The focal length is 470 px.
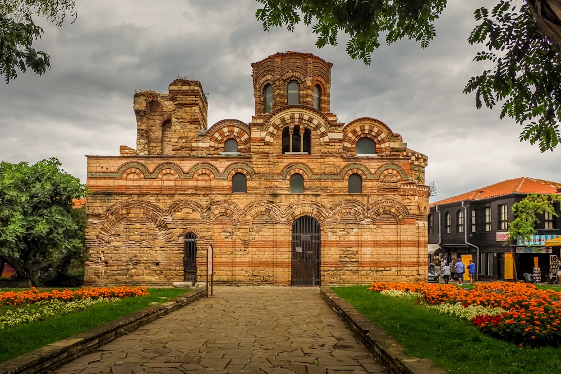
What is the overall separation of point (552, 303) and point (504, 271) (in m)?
21.1

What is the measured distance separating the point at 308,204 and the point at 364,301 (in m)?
8.21

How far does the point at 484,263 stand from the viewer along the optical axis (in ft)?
104

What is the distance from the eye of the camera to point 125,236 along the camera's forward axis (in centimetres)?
1991

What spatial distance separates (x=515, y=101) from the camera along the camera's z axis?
5.75 m

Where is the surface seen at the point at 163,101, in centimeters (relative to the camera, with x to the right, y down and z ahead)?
(-628, -458, 2503)

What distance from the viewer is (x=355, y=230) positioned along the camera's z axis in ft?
65.9

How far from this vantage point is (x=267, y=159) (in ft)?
67.2

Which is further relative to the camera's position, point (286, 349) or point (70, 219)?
point (70, 219)

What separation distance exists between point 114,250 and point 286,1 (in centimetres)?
1655

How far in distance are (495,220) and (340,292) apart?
63.2ft

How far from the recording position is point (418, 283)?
17.9m

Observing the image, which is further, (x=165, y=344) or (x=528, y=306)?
(x=528, y=306)

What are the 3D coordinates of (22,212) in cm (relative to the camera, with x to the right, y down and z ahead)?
(-1003, 100, 1809)

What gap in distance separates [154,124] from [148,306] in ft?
50.7

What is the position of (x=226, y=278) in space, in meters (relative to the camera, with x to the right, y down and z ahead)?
(-2.30, 3.88, 19.78)

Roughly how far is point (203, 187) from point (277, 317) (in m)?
9.97

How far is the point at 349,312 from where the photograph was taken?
10492 mm

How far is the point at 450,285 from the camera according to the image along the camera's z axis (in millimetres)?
15359

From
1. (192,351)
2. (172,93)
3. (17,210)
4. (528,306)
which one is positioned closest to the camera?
(192,351)

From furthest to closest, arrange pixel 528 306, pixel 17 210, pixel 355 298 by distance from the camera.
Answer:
pixel 17 210
pixel 355 298
pixel 528 306

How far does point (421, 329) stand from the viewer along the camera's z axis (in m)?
8.15

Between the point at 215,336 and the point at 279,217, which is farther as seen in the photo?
the point at 279,217
